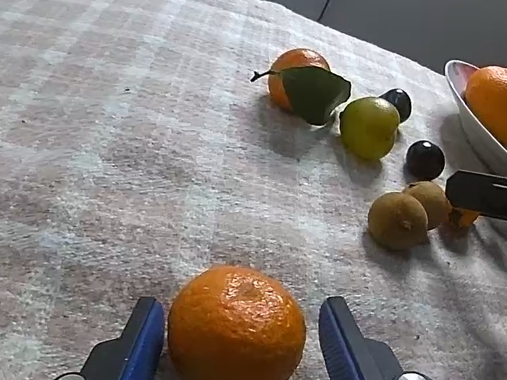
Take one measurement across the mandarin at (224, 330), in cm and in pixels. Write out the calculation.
Actual size: about 3.9 cm
Edges: (168, 311), (302, 356)
Apparent size = sqrt((302 - 168)^2 + (356 - 311)^2) = 141 px
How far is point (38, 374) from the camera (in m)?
0.099
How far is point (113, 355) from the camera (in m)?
0.088
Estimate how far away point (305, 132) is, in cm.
22.1
